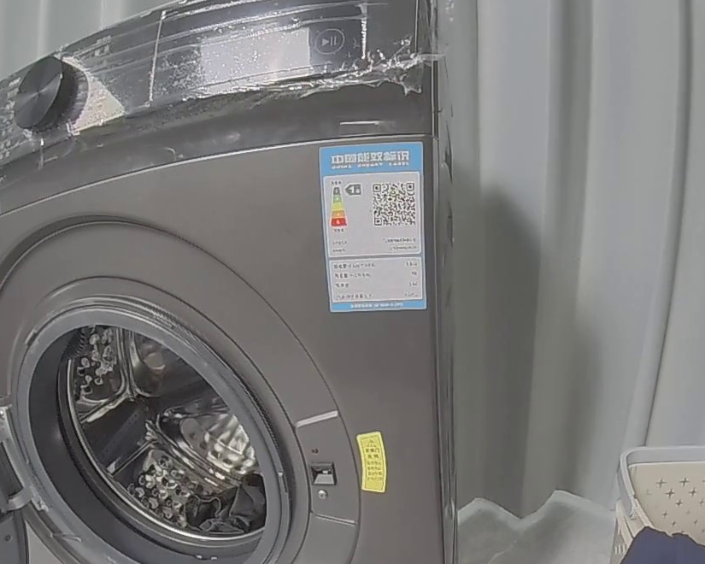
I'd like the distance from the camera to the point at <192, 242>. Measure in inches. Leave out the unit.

13.2

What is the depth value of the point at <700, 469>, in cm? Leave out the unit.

46.7

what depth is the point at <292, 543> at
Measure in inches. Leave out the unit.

14.6

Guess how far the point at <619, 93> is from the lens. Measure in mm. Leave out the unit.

749

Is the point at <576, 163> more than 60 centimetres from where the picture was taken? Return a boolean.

True

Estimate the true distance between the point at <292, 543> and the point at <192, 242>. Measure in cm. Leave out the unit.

27.4

